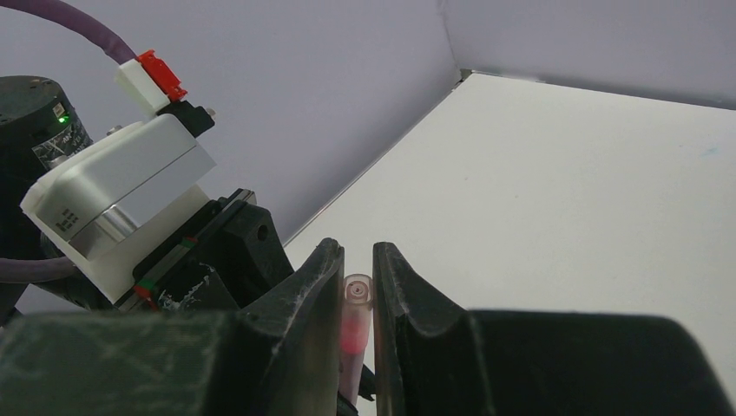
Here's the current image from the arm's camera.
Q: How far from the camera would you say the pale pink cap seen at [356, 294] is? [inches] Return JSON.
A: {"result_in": 5.0}
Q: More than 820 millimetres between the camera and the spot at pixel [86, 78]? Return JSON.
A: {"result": false}
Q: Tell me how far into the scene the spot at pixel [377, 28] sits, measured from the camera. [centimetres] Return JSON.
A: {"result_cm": 69.6}
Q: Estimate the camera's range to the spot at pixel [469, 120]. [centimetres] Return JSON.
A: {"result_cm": 68.8}
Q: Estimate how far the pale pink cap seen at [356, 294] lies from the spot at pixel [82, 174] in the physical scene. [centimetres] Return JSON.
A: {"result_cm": 8.9}
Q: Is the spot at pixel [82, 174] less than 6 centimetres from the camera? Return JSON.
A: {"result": false}
